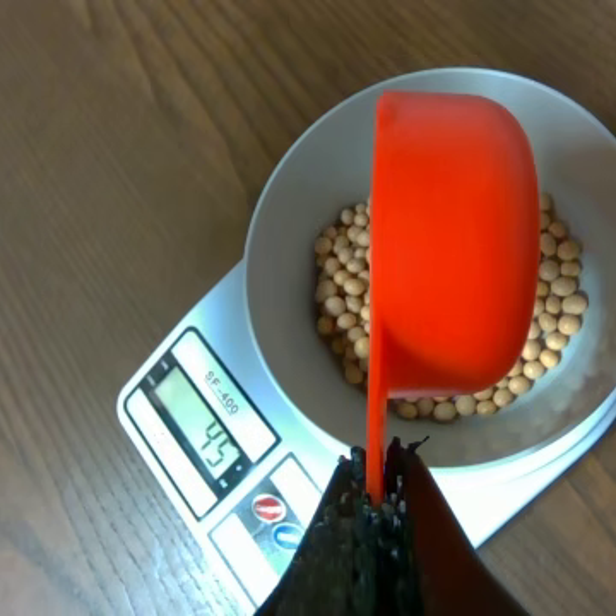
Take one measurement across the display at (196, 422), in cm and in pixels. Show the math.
Physical span ≈ 5.0 cm
Endpoints: (164, 378), (228, 467)
Span in pixels = √((228 − 164)² + (467 − 378)²) = 110 px
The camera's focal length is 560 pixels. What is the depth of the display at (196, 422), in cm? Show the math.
Distance = focal length × physical span / span in pixels = 560 × 5.0 / 110 = 25.5 cm
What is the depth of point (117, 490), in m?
0.270
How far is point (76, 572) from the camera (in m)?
0.269
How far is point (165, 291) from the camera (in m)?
0.282
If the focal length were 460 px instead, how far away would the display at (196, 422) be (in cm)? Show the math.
Distance = focal length × physical span / span in pixels = 460 × 5.0 / 110 = 20.9 cm
